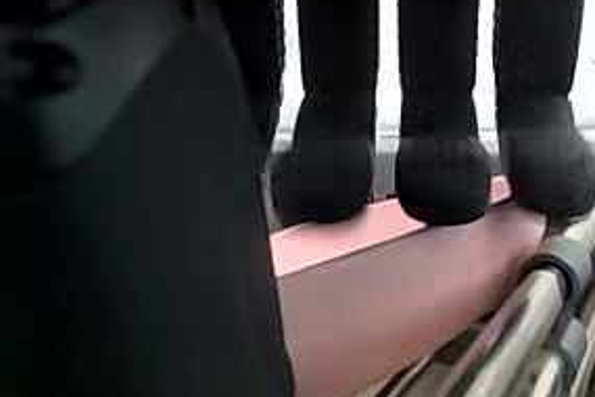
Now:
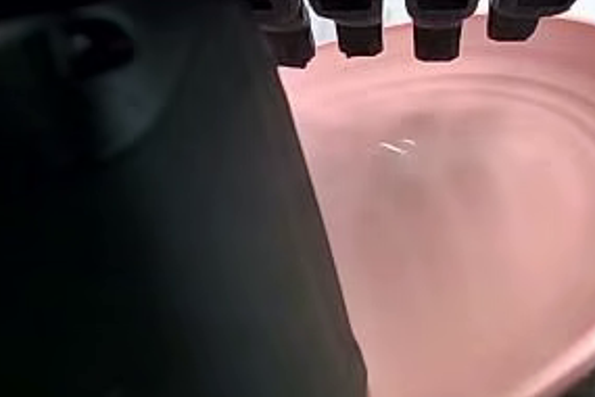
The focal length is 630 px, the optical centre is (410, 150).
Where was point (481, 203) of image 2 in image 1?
hidden
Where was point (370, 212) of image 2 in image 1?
hidden
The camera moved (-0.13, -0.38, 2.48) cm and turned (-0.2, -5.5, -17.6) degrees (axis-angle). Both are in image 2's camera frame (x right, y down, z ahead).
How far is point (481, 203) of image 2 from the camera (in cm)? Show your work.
In image 1: hidden, so can't triangulate
Depth by eye ~ 17.7 cm
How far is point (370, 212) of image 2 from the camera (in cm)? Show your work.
In image 1: hidden, so can't triangulate
Depth by eye ~ 18.3 cm
